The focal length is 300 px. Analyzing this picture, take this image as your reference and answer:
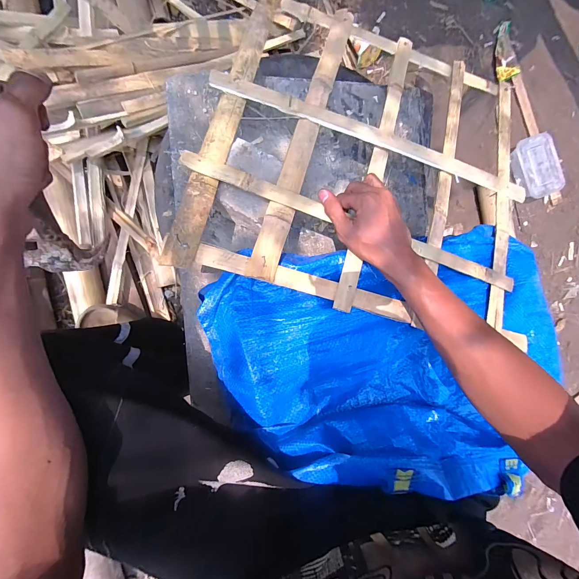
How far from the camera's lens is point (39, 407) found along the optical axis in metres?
0.210

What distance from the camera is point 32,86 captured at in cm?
23.0

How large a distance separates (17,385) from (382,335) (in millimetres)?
394

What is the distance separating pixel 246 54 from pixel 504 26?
914mm

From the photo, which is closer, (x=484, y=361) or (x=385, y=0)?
(x=484, y=361)

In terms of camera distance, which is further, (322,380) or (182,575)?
(322,380)

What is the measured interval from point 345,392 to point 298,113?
0.407 meters

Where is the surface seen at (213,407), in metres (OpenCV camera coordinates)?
(-0.118, 0.190, 0.469)

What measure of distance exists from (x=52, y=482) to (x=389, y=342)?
0.394 meters

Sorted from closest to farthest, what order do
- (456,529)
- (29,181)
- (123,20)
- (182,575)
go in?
(29,181), (456,529), (182,575), (123,20)

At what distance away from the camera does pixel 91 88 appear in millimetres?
555

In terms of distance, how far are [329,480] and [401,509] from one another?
0.311ft

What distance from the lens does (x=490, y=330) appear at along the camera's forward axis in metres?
0.313

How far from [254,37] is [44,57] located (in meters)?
0.338

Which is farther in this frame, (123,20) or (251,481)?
(123,20)

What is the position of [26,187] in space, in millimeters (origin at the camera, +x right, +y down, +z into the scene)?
(-189, -72, 225)

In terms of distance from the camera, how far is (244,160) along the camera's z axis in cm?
41.9

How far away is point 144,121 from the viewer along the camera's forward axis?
58.4cm

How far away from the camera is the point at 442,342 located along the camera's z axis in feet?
1.074

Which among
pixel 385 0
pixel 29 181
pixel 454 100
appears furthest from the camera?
pixel 385 0

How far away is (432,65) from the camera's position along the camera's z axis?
0.543 m

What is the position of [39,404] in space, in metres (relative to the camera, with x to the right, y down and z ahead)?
(-0.174, 0.081, 0.210)

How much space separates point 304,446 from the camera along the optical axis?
349 millimetres
